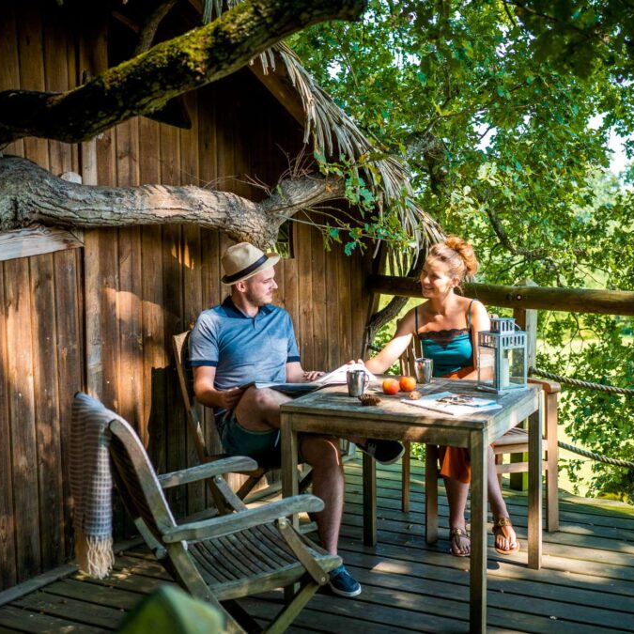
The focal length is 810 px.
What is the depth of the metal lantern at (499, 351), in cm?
362.3
